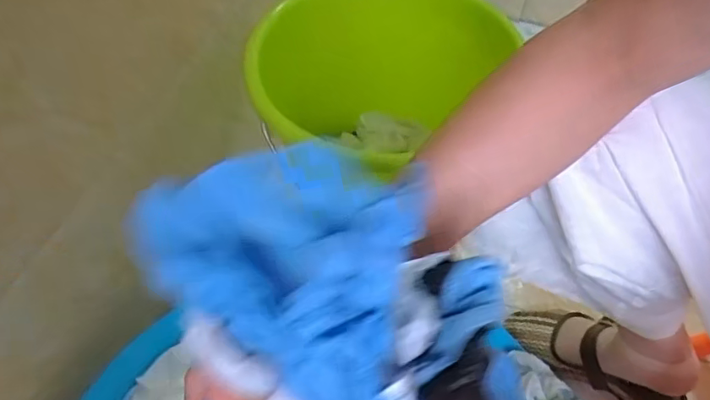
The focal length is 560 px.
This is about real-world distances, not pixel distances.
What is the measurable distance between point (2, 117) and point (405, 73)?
522 mm

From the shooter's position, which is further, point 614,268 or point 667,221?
point 614,268

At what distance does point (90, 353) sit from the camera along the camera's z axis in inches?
24.25

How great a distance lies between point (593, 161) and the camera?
1.238 feet

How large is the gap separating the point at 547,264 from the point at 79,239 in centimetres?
45.6

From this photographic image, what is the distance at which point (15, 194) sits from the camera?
19.34 inches

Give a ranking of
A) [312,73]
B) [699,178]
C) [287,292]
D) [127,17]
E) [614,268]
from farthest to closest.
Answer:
[312,73] → [127,17] → [614,268] → [699,178] → [287,292]

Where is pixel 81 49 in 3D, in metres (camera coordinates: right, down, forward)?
(-0.232, -0.128, 0.528)

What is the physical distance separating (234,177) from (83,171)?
1.262 feet

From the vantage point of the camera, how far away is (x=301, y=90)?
793 millimetres

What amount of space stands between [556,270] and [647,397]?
0.799 feet

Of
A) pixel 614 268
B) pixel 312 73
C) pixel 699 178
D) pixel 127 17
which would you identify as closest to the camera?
pixel 699 178

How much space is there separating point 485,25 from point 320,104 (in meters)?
0.27

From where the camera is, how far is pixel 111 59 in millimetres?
565

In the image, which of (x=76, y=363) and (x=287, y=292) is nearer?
(x=287, y=292)

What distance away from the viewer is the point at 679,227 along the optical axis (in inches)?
14.57

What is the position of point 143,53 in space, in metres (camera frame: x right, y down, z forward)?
(-0.206, -0.144, 0.600)

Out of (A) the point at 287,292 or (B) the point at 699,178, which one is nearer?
(A) the point at 287,292

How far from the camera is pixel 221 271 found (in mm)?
219

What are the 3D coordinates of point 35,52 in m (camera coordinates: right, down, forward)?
(-0.247, -0.114, 0.484)

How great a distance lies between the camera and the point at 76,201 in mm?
546

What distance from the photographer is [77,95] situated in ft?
1.74

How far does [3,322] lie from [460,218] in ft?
1.33
